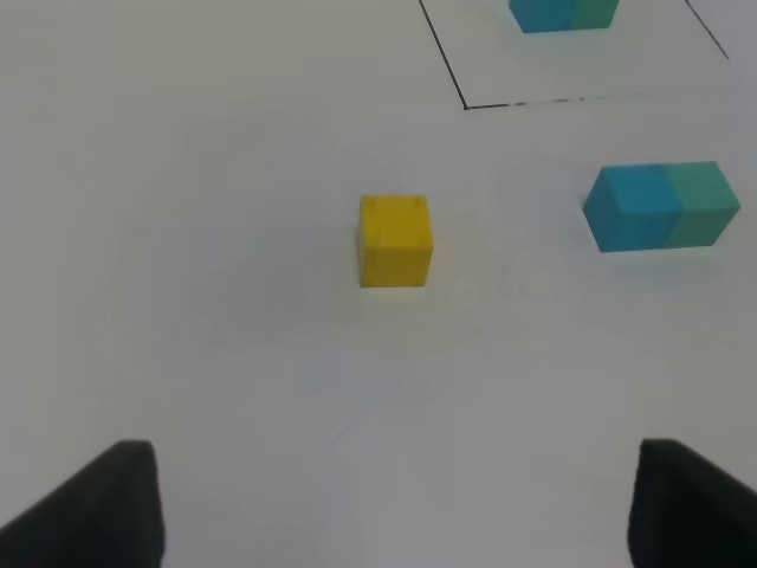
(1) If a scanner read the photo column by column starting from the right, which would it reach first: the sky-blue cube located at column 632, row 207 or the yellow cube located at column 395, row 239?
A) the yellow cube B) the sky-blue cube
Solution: B
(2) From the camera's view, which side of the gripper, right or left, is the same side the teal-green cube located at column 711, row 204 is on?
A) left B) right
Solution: B
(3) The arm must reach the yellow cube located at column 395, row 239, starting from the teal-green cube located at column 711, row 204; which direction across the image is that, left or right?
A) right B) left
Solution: B
